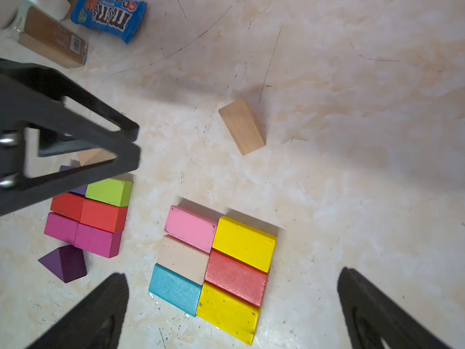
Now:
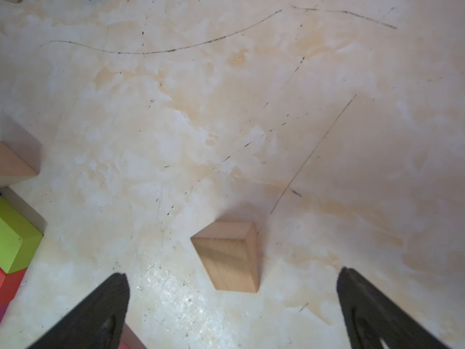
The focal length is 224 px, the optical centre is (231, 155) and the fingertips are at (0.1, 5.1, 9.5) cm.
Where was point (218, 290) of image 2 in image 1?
[243, 155]
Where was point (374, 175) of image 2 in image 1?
[304, 58]
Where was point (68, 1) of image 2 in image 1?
[113, 52]
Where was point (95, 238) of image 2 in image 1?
[165, 167]
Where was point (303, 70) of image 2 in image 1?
[252, 27]
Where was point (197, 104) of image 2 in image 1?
[203, 69]
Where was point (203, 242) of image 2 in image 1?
[224, 110]
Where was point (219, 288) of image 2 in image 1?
[244, 153]
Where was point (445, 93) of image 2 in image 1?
[323, 6]
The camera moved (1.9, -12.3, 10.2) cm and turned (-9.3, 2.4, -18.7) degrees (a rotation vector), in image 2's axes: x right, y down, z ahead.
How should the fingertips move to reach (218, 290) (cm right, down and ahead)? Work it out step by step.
In image 1: (243, 155)
Lens distortion: small
Corrected for the turn = (243, 155) rotated by (9.3, -2.4, 18.7) degrees = (239, 121)
Shift in y = 121 - 290 = -169 px
Pixels from centre = 121 - 155 = -34 px
Depth = (focal length · move down - pixels from centre · move ahead) / shift = (224 · (-12.3) - (-34) · 10.2) / (-169) = (-2755.2 - (-346.8)) / (-169) = -2408.4 / (-169) = 14.3 cm
Right of the camera ≈ -0.9 cm
Down from the camera ≈ 8.0 cm
Offset = (right, down, depth) - fingertips = (-0.9, 8.0, 14.3) - (0.1, 5.1, 9.5) = (-1.0, 2.9, 4.8) cm
Would closing now pinch that exact spot? no
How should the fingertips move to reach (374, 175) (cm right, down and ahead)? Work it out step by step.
In image 1: (304, 58)
Lens distortion: small, but non-square pixels can throw off triangulation
Depth by eye ≈ 13.7 cm
Right of the camera = (x - centre x) · depth / focal length = (374 - 231) · 13.7 / 224 = 8.7 cm
Down from the camera = (y - centre y) · depth / focal length = (175 - 155) · 13.7 / 224 = 1.2 cm
Offset = (right, down, depth) - fingertips = (8.7, 1.2, 13.7) - (0.1, 5.1, 9.5) = (8.6, -3.9, 4.2) cm
Would closing now pinch that exact spot? no
